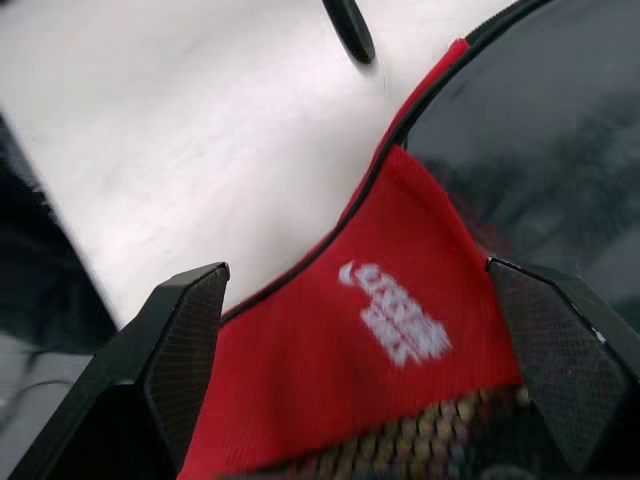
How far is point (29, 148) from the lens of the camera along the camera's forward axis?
23.1cm

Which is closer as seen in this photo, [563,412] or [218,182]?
[563,412]

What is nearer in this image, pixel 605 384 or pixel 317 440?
pixel 605 384

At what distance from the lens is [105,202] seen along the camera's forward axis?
0.193m

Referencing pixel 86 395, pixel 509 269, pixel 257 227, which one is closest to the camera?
pixel 86 395

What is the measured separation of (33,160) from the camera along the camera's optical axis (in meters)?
0.225

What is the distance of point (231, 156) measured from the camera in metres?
0.182

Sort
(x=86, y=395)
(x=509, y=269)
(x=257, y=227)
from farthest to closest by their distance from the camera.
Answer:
1. (x=257, y=227)
2. (x=509, y=269)
3. (x=86, y=395)

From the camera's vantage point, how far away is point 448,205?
0.120 metres

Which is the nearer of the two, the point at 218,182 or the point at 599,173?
the point at 599,173

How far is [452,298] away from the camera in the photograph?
4.46 inches

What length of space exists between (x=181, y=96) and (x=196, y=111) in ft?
0.056

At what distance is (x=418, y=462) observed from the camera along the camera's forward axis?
0.102 meters

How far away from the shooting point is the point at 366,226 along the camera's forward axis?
13.4cm

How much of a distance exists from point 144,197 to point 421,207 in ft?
0.427

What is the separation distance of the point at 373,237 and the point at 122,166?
0.142 meters

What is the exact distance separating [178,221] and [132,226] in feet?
0.080

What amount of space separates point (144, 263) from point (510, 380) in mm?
145

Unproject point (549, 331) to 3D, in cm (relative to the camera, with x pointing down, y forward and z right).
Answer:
(1.8, 7.6, 4.5)

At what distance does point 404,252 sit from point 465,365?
0.124ft

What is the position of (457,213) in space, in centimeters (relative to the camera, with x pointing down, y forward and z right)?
(-0.8, 12.5, 4.5)

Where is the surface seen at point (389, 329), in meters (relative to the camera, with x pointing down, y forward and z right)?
(0.025, 0.111, 0.021)

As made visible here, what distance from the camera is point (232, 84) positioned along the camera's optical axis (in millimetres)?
202
